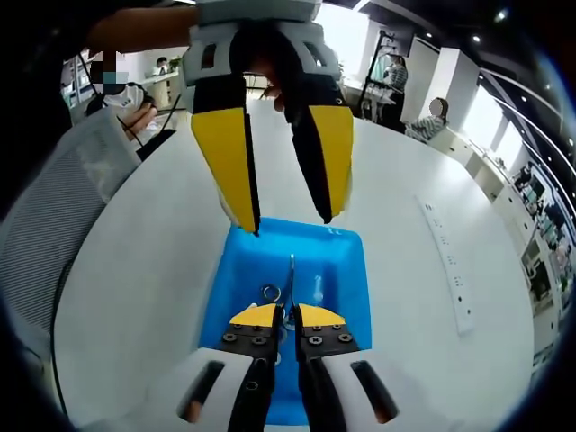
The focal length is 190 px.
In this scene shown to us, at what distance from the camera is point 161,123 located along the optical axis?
2.562 ft

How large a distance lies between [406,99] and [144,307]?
14.667 ft

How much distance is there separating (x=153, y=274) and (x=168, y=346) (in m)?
0.081

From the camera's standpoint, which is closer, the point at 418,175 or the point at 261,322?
the point at 261,322

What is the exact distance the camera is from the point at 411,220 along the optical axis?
28.6 cm

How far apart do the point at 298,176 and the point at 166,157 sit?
0.269m

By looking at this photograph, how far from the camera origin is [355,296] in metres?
0.149

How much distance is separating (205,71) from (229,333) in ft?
0.391

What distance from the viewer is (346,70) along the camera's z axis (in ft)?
8.089

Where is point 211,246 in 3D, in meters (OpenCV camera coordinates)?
(-0.088, 0.030, 0.204)

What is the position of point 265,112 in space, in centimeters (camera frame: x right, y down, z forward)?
(-7.2, -33.7, 52.3)

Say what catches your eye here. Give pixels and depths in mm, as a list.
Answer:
- tweezers [291, 277]: 188 mm

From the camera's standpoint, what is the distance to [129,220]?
20.4 centimetres

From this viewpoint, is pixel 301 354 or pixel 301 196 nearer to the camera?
pixel 301 354

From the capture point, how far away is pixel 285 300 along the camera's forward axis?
174 mm

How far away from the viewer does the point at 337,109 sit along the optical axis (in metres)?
0.071

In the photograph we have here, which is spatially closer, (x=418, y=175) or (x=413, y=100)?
(x=418, y=175)

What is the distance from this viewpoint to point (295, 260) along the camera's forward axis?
0.203 metres
